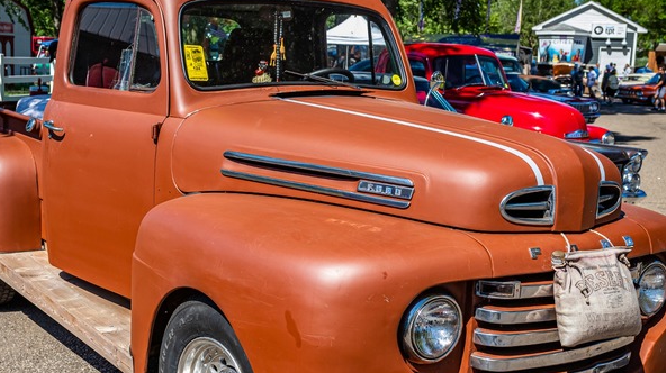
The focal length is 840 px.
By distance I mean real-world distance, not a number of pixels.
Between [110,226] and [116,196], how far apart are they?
16 centimetres

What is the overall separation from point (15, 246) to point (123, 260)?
126 cm

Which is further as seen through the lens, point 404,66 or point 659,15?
point 659,15

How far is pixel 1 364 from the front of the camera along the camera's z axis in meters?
4.59

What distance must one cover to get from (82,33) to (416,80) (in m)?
5.27

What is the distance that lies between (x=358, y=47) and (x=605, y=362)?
270 cm

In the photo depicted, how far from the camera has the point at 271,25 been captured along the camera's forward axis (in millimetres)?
4288

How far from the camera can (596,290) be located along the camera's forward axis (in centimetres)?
290

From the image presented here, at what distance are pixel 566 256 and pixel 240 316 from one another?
1136mm

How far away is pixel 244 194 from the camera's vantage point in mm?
3479

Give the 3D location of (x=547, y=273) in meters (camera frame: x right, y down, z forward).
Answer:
(0.75, 0.30, 2.96)

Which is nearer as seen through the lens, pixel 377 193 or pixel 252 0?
pixel 377 193

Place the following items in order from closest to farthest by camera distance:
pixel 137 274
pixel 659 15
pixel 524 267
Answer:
pixel 524 267, pixel 137 274, pixel 659 15

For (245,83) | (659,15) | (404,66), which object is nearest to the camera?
(245,83)

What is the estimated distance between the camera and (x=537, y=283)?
9.54ft

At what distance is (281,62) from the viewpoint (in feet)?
14.1

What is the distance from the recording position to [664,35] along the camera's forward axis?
245 feet

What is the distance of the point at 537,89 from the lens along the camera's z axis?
24227 mm

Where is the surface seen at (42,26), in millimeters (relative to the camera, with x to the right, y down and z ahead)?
(-25037, -13809, 71803)

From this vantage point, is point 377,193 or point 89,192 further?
point 89,192

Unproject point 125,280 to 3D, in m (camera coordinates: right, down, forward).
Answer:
(-1.00, 0.45, 4.02)

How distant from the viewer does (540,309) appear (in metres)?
2.90

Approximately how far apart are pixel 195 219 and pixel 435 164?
930 millimetres
